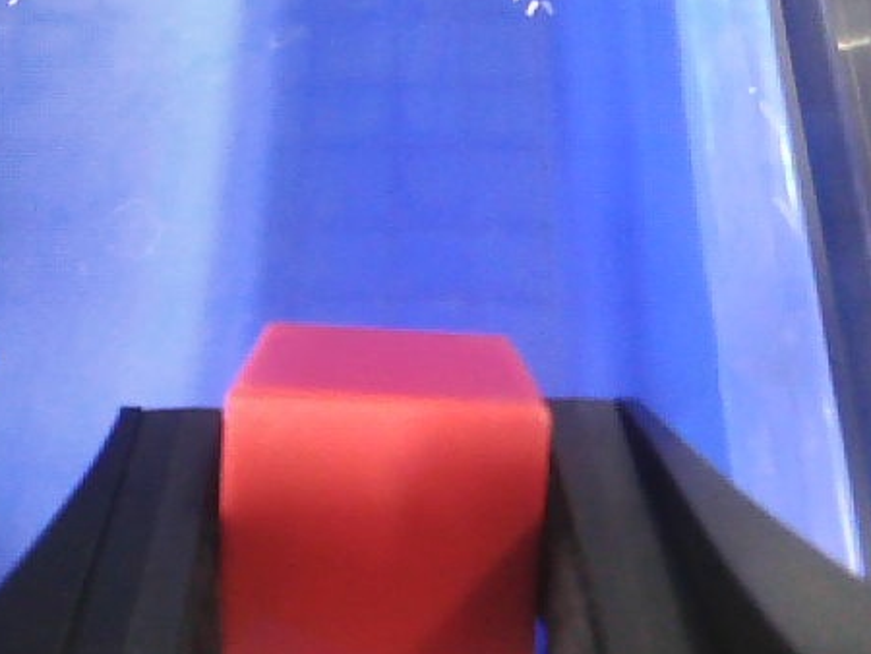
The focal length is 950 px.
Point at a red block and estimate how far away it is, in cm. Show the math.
Position in the image: (388, 453)
Edge pixels: (221, 511), (540, 528)
Span in pixels = √((540 − 221)² + (528 − 511)²) = 319 px
Actual span ≈ 3.2 cm
Depth = focal length × actual span ÷ span in pixels = 950 × 3.2 ÷ 319 = 9.5 cm
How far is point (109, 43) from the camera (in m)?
0.40
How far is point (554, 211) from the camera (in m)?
0.35
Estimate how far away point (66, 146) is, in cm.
37.7
